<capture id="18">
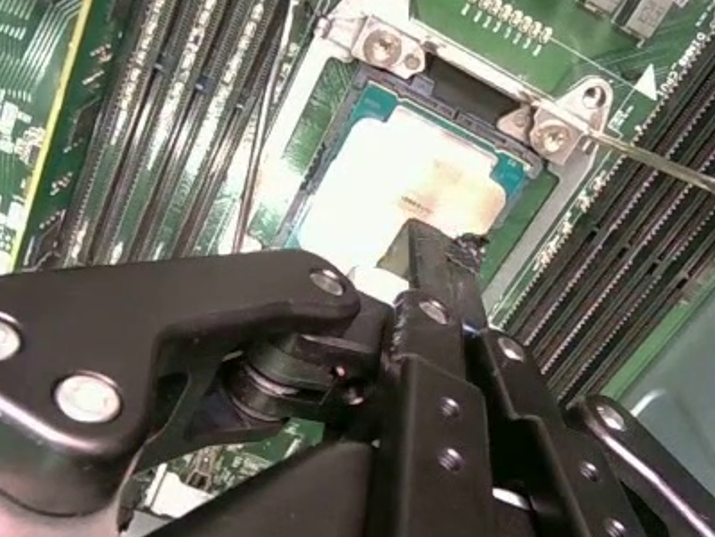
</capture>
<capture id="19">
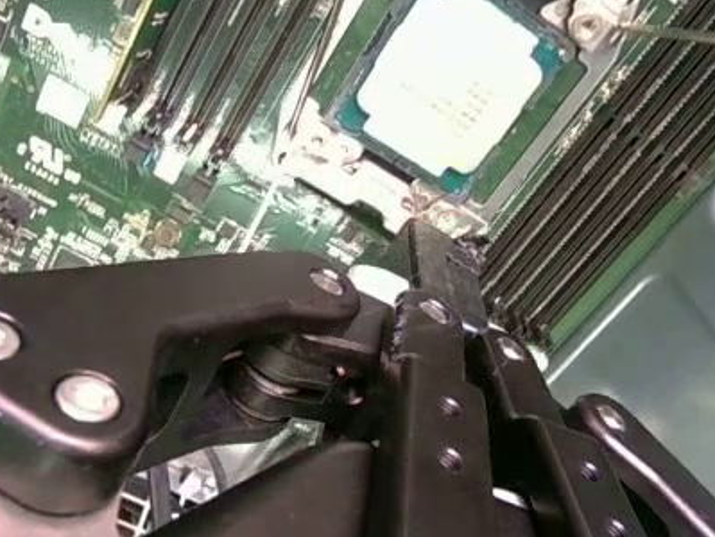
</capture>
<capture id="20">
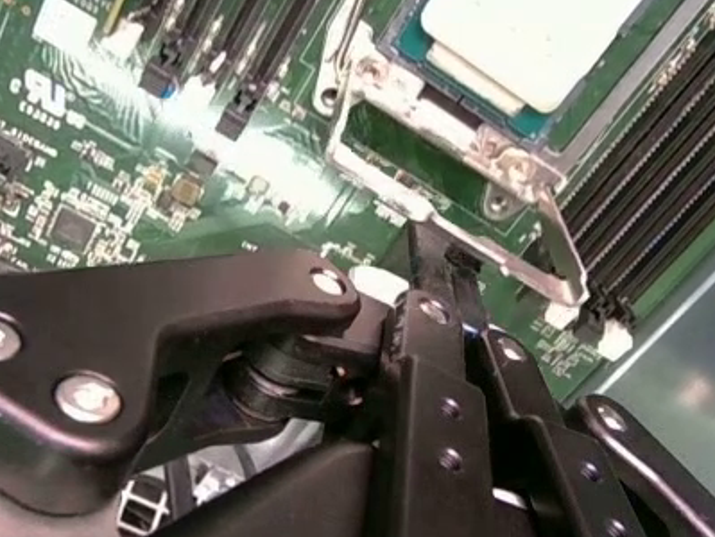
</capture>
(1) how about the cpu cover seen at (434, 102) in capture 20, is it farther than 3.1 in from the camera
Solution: yep
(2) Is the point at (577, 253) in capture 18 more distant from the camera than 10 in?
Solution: nope
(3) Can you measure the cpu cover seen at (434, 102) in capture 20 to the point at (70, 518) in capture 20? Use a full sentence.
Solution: The 3D distance between the cpu cover seen at (434, 102) in capture 20 and the point at (70, 518) in capture 20 comes to 5.7 in.
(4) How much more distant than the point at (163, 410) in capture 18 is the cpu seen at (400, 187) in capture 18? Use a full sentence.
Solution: Relative to the point at (163, 410) in capture 18, the cpu seen at (400, 187) in capture 18 is further back by 3.2 in.
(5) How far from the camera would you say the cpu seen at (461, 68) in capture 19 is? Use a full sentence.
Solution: Measured from the camera, the cpu seen at (461, 68) in capture 19 is 8.0 in away.
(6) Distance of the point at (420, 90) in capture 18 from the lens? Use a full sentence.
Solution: The distance from the camera to the point at (420, 90) in capture 18 is 6.7 in.
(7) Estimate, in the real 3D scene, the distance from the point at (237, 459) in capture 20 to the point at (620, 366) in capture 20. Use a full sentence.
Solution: The estimated distance from the point at (620, 366) in capture 20 to the point at (237, 459) in capture 20 is 5.6 in.
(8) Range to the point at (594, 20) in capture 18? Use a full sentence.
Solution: The point at (594, 20) in capture 18 sits 6.4 in from the camera.
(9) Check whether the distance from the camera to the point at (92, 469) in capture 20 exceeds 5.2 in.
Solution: nope
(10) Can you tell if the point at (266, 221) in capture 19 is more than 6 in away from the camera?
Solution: yep
